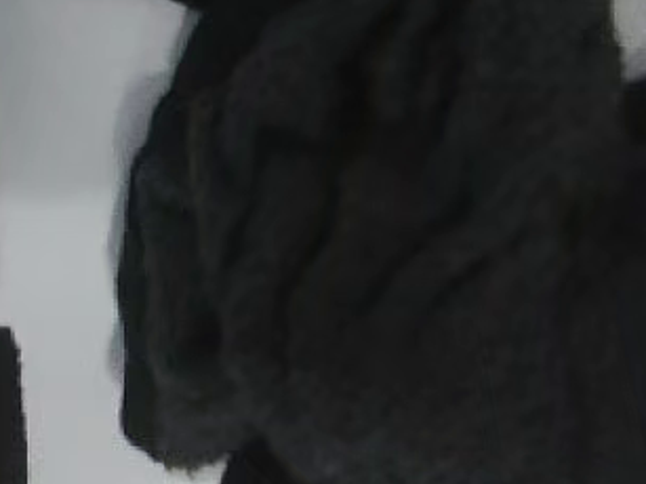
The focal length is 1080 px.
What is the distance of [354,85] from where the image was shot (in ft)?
0.395

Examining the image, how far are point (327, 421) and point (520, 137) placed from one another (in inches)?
1.47

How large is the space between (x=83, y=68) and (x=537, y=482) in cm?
7.4

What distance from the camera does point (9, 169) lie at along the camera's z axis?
0.476ft

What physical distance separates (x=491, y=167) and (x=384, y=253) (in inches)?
0.59

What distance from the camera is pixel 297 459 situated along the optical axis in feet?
0.409

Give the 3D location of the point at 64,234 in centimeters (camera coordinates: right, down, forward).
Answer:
(-3.5, -0.1, 15.0)

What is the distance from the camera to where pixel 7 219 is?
149 mm

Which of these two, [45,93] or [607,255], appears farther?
[45,93]

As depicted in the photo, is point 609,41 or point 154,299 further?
point 154,299

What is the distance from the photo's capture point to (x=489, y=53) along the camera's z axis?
0.112 metres

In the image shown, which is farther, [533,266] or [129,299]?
[129,299]

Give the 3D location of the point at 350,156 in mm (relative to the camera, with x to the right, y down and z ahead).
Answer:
(3, -10, 121)

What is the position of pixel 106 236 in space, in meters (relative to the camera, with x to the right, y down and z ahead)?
(-0.030, -0.001, 0.149)

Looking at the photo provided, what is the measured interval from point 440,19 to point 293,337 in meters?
0.039

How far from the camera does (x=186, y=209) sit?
0.430 ft

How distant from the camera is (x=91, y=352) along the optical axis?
6.29 inches

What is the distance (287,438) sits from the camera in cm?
12.4

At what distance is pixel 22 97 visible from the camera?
0.140m

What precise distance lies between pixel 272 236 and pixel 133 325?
0.093ft
